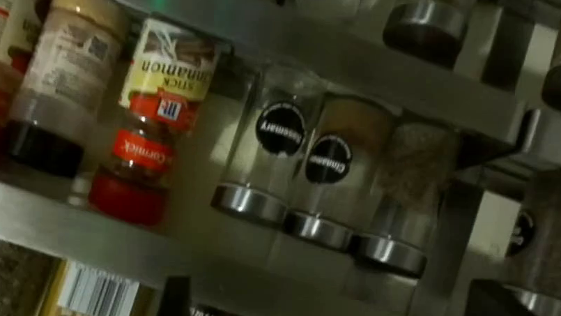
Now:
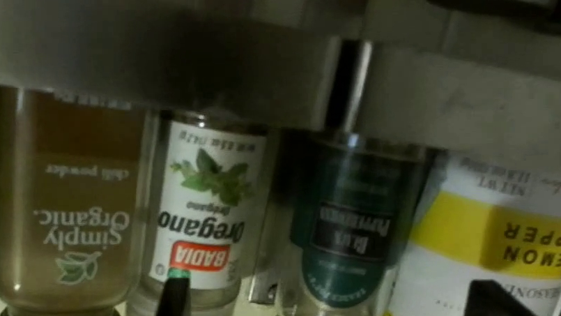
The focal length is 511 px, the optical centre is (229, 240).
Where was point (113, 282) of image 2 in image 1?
out of view
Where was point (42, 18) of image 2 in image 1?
[311, 303]
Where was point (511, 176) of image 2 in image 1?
out of view
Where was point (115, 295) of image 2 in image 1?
out of view
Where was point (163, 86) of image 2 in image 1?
out of view
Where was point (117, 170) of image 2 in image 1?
out of view
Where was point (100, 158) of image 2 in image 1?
out of view
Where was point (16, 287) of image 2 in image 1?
out of view
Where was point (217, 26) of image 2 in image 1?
out of view
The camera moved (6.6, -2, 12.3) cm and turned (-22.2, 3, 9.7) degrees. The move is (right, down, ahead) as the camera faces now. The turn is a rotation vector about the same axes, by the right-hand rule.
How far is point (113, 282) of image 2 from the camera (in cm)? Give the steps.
Match in image 1: out of view, so can't triangulate
Depth ≈ 17.5 cm
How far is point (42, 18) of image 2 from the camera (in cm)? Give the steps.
Match in image 1: (311, 303)
Lens distortion: small
Without the rotation = (311, 303) rotated by (22.2, -3, -9.7) degrees = (278, 90)
Parallax in x = 278 − 42 = 236 px
Pixels from centre = 278 − 229 = 49 px
Depth = (focal length × move right − pixels from centre × move ahead) ÷ parallax = (511 × 6.6 − 49 × 12.3) ÷ 236 = (3372.6 − 602.7) ÷ 236 = 2769.9 ÷ 236 = 11.7 cm
